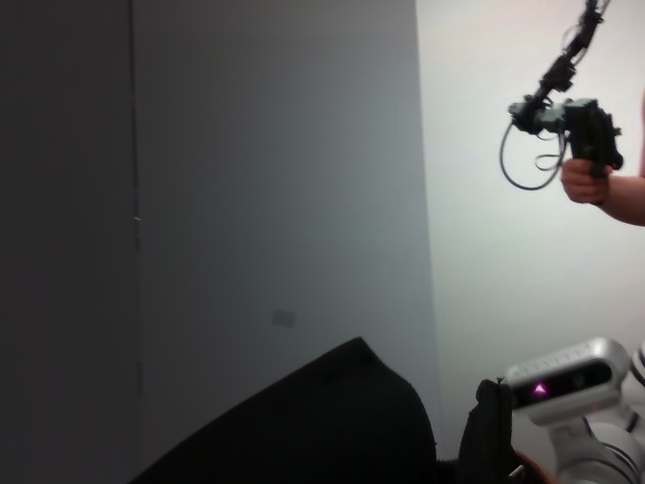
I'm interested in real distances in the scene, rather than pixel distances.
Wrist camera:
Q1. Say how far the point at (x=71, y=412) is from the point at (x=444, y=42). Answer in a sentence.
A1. My estimate is 1624 mm.

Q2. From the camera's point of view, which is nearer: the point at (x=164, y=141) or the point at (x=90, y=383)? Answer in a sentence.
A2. It's the point at (x=90, y=383).

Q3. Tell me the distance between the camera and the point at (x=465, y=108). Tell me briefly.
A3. Roughly 1930 mm.

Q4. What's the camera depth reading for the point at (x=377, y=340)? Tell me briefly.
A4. About 814 mm from the camera.

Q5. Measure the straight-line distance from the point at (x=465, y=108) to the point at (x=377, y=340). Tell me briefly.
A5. Looks like 1305 mm.

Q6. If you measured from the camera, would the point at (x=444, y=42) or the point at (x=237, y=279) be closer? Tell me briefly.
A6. The point at (x=237, y=279).

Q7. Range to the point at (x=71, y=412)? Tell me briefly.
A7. 685 mm from the camera.

